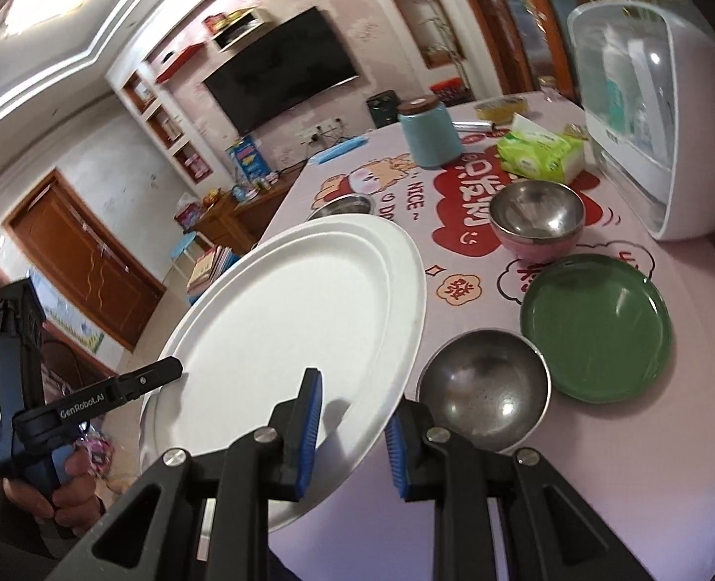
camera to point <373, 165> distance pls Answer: ~71.5 centimetres.
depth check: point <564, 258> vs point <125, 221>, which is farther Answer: Point <125, 221>.
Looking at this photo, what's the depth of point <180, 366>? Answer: ~20.1 centimetres.
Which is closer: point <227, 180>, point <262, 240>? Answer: Point <262, 240>.
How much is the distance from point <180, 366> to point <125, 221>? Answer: ~369.7 centimetres.
